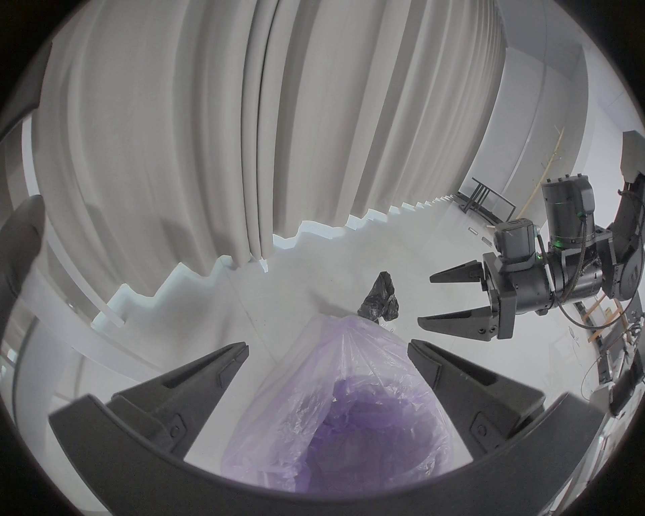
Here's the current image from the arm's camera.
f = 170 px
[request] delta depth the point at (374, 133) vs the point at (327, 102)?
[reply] Around 12.0 cm
